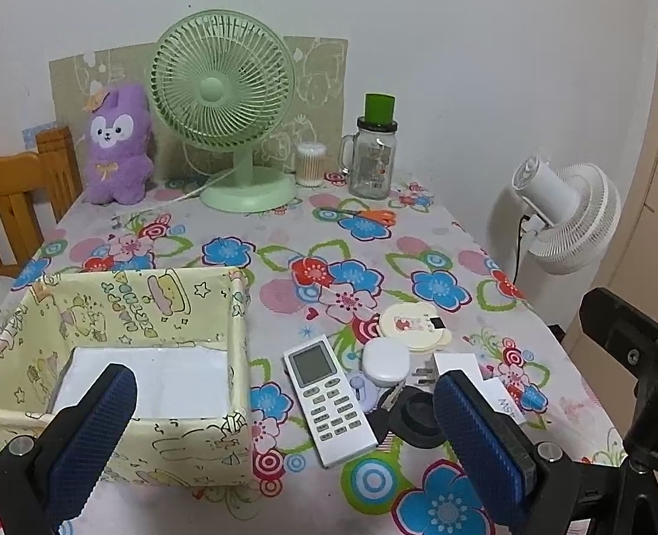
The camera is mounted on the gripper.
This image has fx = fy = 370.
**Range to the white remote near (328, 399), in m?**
about 0.289 m

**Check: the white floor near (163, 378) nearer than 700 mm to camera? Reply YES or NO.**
YES

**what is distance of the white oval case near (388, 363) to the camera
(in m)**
about 0.337 m

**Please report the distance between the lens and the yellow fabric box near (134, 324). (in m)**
about 0.309 m

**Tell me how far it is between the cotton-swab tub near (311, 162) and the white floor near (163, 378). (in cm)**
about 48.9 cm

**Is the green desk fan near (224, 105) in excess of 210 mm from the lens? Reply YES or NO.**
YES

